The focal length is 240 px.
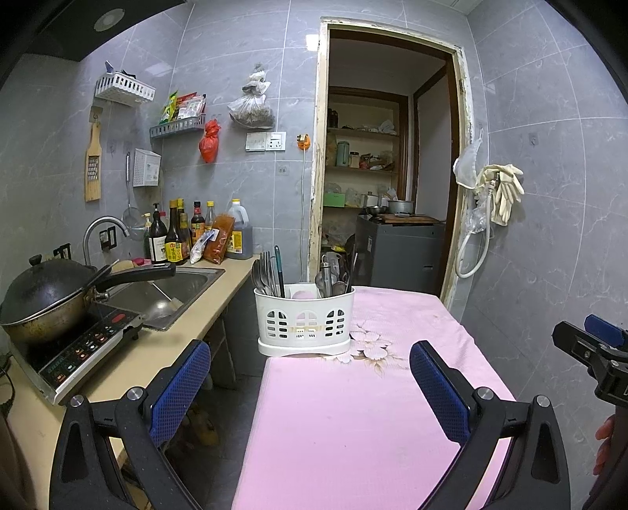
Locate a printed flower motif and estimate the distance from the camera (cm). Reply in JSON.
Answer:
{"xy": [371, 347], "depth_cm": 48.4}

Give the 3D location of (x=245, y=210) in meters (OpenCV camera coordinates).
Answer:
(-0.269, -0.258, 0.950)

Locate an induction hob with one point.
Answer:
[78, 345]

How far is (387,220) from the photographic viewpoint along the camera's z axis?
4.581ft

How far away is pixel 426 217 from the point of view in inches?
57.01

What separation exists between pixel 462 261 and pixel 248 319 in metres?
1.113

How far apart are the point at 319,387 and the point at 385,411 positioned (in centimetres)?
11.9

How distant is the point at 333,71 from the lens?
1.703 m

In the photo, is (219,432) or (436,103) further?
(436,103)

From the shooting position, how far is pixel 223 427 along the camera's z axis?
0.966m

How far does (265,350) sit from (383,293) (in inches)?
16.62

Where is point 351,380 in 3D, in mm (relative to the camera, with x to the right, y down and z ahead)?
(71, 189, 394)

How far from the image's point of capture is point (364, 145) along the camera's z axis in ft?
6.865

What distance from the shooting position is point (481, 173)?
2.659 ft

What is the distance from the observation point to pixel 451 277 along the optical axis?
108.0cm

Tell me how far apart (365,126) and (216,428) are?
265.0 centimetres

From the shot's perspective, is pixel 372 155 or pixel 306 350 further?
pixel 372 155

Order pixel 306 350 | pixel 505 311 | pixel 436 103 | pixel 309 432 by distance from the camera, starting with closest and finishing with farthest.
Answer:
pixel 309 432, pixel 306 350, pixel 505 311, pixel 436 103

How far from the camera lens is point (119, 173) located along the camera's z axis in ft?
2.156

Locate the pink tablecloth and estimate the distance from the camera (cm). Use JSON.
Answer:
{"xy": [353, 412], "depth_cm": 32.5}
